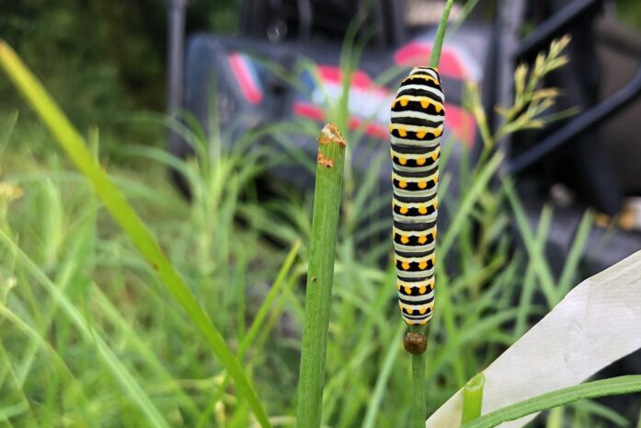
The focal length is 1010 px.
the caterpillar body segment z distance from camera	6 in
